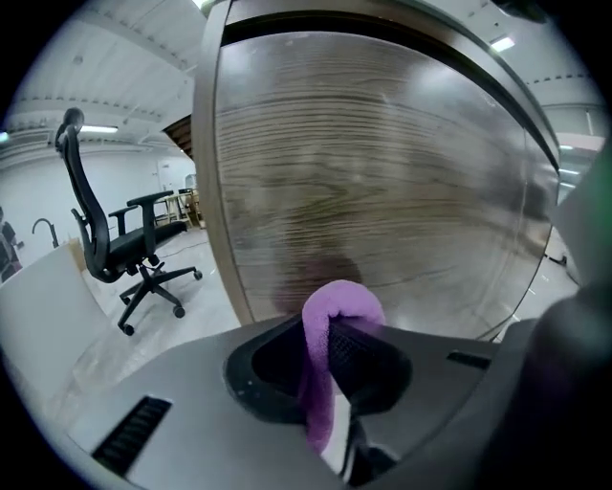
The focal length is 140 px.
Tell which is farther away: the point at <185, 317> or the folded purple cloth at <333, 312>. point at <185, 317>
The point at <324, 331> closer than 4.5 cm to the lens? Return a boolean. false
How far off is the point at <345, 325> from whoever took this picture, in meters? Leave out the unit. 0.080
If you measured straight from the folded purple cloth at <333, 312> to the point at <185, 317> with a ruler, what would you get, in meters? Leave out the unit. 0.894
